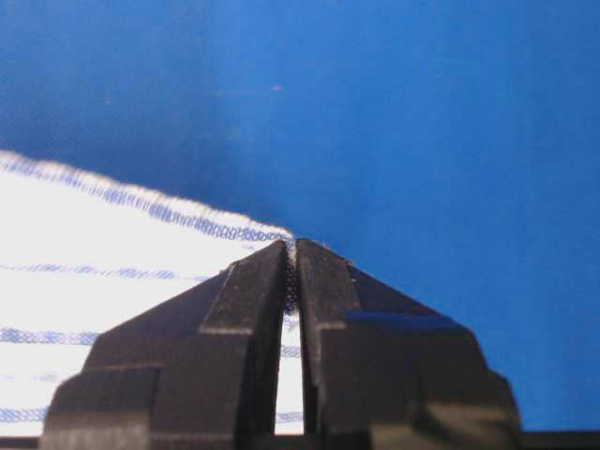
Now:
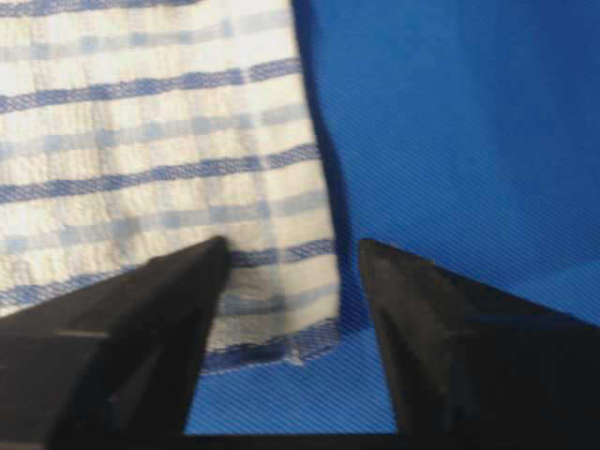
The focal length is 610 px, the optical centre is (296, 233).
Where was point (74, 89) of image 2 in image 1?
[163, 270]
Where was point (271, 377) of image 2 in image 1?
out of view
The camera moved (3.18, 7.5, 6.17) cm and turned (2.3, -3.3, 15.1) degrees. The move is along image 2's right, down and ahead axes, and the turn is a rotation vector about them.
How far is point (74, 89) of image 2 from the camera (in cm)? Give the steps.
Match in image 1: (163, 270)
Lens distortion: small
With the camera's turn undone = (163, 270) rotated by (-2.3, 3.3, -15.1) degrees = (216, 323)
Shift in y = 323 - 89 = 234 px
Pixels from centre = 323 - 233 = 90 px
Depth = (focal length × move down - pixels from centre × move ahead) / shift = (610 × 7.5 - 90 × 6.17) / 234 = (4575 - 555.3) / 234 = 4019.7 / 234 = 17.2 cm
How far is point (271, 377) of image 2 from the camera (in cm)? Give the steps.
Match in image 1: out of view, so can't triangulate
Depth ≈ 17.3 cm
